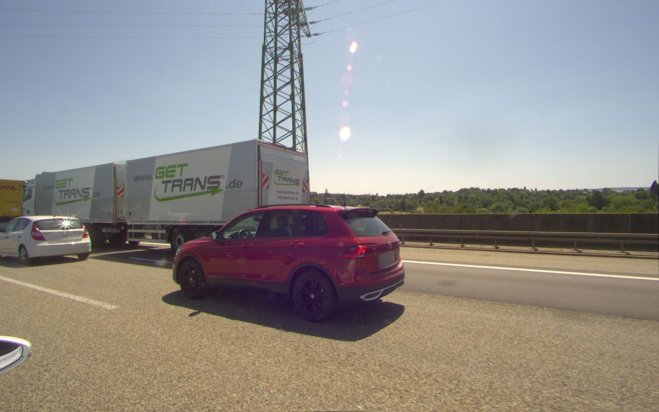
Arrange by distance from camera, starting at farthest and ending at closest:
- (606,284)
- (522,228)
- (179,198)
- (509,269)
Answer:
1. (522,228)
2. (179,198)
3. (509,269)
4. (606,284)

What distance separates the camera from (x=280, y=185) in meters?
10.8

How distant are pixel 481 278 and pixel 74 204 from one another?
1813 centimetres

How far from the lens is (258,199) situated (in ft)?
33.0

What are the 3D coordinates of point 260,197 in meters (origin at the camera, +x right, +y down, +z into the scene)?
(-2.08, -0.43, 10.11)

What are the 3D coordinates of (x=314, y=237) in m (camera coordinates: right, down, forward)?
(-0.22, 0.35, 4.87)

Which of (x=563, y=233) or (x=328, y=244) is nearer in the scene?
(x=328, y=244)

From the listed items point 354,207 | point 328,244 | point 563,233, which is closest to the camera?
point 328,244

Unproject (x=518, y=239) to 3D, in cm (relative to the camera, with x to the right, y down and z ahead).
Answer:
(737, 101, 1314)

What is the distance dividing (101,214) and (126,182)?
2.73 m

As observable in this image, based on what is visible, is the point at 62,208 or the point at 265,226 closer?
the point at 265,226

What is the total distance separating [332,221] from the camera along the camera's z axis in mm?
4804

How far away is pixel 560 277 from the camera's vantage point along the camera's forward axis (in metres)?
8.09

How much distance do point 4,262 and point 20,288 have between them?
5490mm

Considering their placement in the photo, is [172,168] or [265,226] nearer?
[265,226]

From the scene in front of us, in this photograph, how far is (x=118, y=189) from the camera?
14540 millimetres

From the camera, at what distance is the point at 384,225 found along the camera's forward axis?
5312mm

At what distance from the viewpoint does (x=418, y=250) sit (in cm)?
1395

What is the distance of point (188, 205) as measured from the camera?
11.8 metres

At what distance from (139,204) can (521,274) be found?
1345cm

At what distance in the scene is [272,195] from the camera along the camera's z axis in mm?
10540

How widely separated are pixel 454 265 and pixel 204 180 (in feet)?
27.7

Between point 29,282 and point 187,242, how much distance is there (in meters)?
4.41
